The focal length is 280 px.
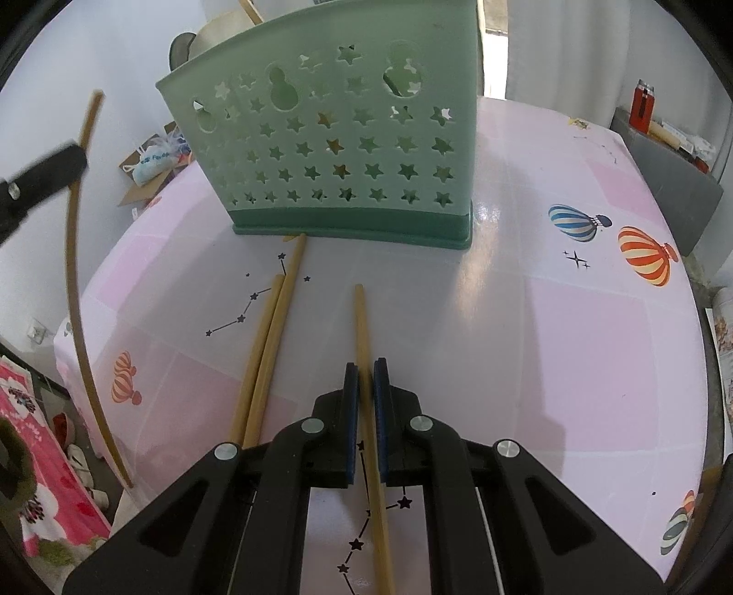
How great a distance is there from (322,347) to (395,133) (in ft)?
0.358

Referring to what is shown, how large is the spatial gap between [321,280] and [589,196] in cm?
23.1

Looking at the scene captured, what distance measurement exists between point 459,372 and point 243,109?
0.170 metres

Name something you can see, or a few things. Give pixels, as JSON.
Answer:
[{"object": "red lighter", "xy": [642, 104]}]

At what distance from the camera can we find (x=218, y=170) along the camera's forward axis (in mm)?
154

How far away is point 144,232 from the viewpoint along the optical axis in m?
0.265

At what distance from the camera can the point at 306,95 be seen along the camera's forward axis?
102 millimetres

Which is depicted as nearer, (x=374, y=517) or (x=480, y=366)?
(x=374, y=517)

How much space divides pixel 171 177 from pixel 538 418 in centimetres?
116.4

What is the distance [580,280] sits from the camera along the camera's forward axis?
0.131 meters

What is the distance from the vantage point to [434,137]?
0.108 meters

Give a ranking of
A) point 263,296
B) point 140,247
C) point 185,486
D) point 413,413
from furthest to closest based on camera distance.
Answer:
point 140,247 > point 263,296 > point 413,413 > point 185,486

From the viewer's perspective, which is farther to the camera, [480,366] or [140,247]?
[140,247]

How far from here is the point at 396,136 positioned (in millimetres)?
113

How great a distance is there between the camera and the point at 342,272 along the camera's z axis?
165 mm

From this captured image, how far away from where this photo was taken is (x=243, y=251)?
7.66 inches

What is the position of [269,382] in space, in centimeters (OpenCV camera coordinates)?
(-4.7, 4.0, 13.2)

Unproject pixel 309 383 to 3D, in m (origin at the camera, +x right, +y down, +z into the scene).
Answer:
(-0.026, 0.039, 0.130)
